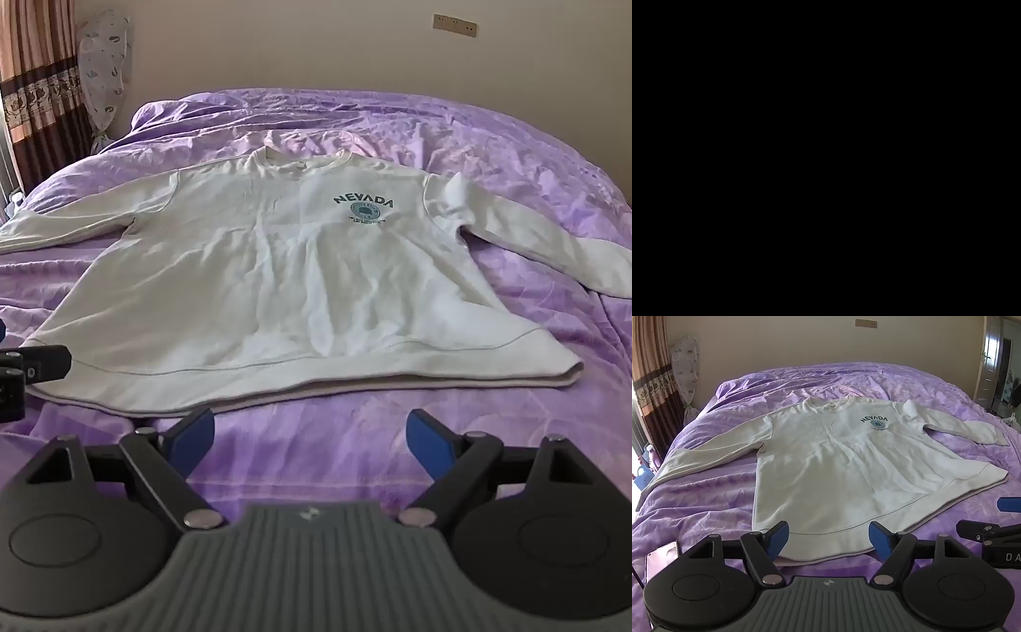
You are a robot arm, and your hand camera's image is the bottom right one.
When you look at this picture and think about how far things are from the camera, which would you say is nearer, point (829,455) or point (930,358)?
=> Point (829,455)
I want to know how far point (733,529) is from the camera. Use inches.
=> 9.4in
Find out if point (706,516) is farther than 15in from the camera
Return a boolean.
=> False
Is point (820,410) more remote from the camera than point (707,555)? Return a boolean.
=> True
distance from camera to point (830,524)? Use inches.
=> 10.7in
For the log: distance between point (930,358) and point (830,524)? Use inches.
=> 99.8in
